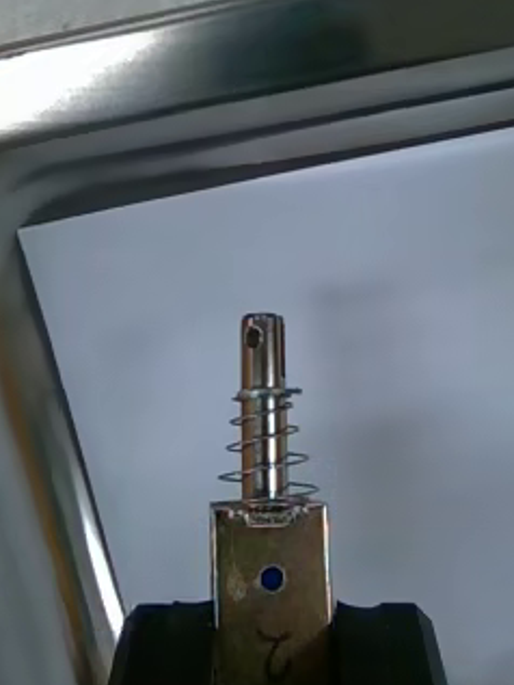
(1) What's the as-the-crow-flies distance from the surface at (29, 420) to the surface at (234, 314)? Roughly is fine.
Solution: 4 cm
(2) Guess how far the surface at (273, 480) is from the lens. Roughly is fine.
Solution: 10 cm
(3) Estimate how far from the lens the surface at (450, 469) is. Roughly is fine.
Solution: 14 cm
(4) Find the distance between the surface at (450, 469) and the surface at (65, 232). Roughly is fine.
Solution: 7 cm
(5) What's the camera depth reading for the surface at (178, 329)? Roughly is fine.
Solution: 14 cm
(6) Tell me if the surface at (65, 232) is nearer to the camera than 6 cm. Write 1 for yes and 0 for no.
Solution: 0
